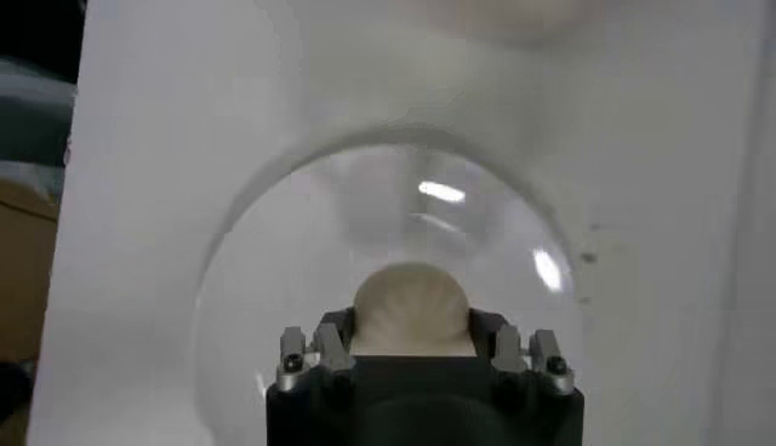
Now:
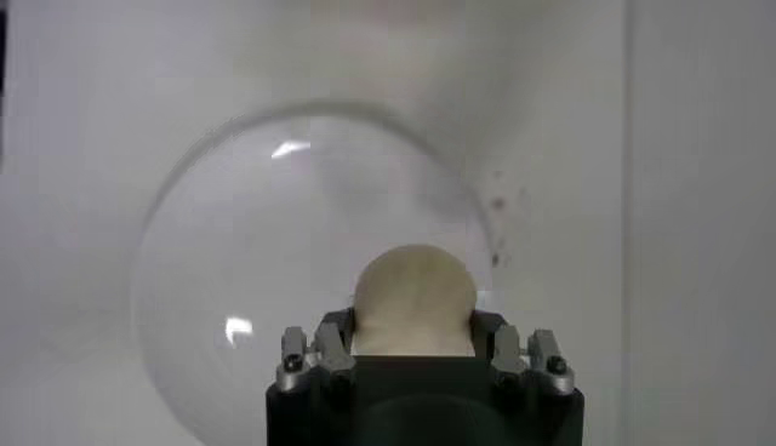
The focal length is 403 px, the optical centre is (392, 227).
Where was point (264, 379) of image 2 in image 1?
hidden
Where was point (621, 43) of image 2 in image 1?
[753, 87]
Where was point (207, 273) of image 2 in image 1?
[271, 306]
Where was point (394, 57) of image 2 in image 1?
[496, 84]
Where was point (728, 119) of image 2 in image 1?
out of view
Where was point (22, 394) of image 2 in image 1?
[70, 412]
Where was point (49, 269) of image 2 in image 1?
[107, 284]
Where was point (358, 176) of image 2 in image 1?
[443, 215]
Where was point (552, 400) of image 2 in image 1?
on the gripper
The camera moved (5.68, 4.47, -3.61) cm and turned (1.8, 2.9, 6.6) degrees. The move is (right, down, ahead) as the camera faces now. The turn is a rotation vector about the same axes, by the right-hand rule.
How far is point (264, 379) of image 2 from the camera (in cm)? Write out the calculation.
Match in image 1: hidden, so can't triangulate
Depth ≈ 36.1 cm
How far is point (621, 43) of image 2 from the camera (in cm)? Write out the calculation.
Match in image 1: (753, 87)
Lens distortion: small
Without the rotation = (753, 87) rotated by (-1.8, -2.9, -6.6) degrees = (698, 69)
Disparity in x = 698 - 621 = 77 px
Pixels from centre = 698 - 392 = 306 px
Depth = (focal length * move right - pixels from centre * move ahead) / disparity = (403 * 5.68 - 306 * (-3.61)) / 77 = (2289.04 - (-1104.66)) / 77 = 3393.7 / 77 = 44.1 cm
